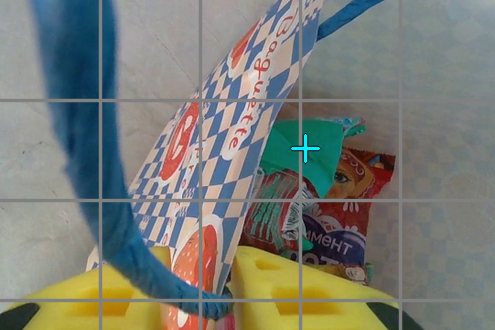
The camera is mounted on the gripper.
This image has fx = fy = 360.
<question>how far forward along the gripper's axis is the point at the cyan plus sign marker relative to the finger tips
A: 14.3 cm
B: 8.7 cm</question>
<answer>A</answer>
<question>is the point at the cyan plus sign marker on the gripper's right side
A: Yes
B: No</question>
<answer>A</answer>
